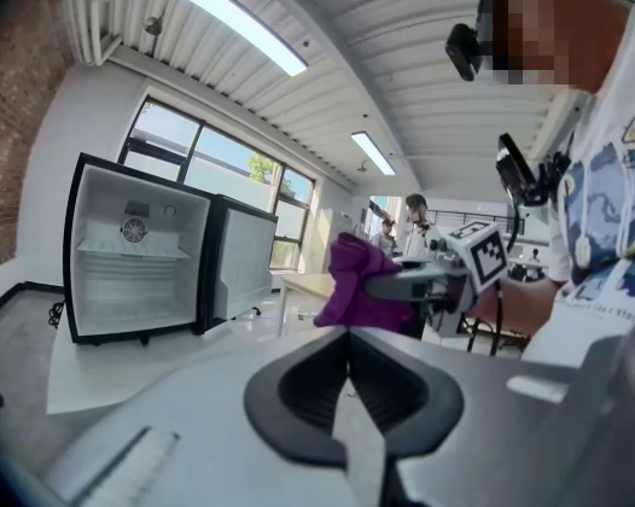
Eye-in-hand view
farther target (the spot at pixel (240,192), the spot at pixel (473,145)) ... the spot at pixel (240,192)
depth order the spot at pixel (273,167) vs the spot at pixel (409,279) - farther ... the spot at pixel (273,167)
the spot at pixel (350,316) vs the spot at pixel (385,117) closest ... the spot at pixel (350,316)
